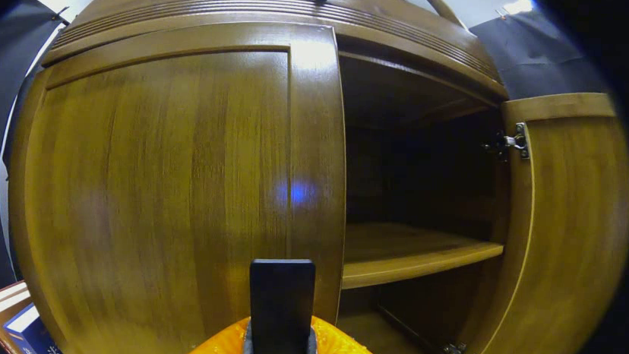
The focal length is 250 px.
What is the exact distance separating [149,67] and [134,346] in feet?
0.810

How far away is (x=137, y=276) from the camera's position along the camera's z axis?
0.384ft

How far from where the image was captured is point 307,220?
0.141 m

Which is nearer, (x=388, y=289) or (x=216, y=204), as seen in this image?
(x=216, y=204)

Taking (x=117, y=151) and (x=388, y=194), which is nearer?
(x=117, y=151)

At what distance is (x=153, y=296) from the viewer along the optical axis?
0.118 m

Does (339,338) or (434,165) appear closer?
(339,338)

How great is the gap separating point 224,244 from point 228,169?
0.052 m

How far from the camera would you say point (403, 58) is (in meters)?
0.194

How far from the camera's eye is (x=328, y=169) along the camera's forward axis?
0.482ft

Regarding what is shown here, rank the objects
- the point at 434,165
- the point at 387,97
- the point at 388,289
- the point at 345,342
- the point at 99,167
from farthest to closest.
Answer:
the point at 388,289, the point at 434,165, the point at 387,97, the point at 99,167, the point at 345,342

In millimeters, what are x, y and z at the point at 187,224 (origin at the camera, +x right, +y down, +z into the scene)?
(-77, 31, 129)

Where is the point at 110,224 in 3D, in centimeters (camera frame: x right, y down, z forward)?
(-13.5, 3.1, 11.7)

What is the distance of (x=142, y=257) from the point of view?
12.0 centimetres

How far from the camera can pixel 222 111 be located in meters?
0.139

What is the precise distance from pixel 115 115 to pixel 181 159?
0.070 metres

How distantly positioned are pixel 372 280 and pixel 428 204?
0.277 meters

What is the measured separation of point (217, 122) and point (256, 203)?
62mm

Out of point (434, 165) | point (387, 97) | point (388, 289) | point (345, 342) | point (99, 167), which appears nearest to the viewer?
point (345, 342)

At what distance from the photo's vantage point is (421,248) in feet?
0.840

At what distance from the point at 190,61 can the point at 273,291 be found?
0.175 metres

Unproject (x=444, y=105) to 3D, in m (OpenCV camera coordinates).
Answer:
(0.178, -0.115, 0.286)

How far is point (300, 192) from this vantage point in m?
0.142
